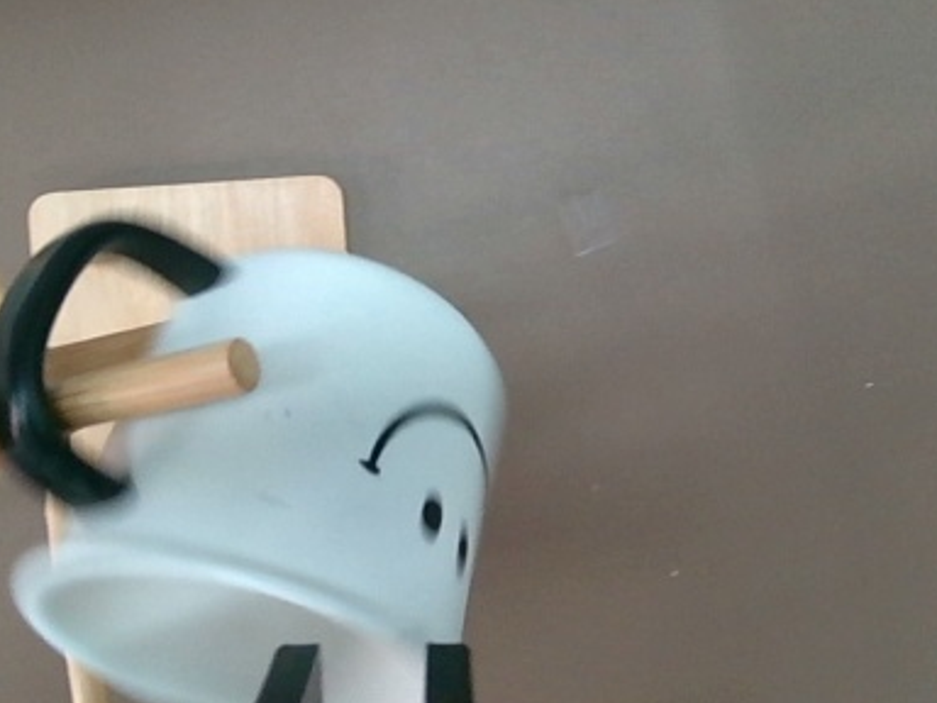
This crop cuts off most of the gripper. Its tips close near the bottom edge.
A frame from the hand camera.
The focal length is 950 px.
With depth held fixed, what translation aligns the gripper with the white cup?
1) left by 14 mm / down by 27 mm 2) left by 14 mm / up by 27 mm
2
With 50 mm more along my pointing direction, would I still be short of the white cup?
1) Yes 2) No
2
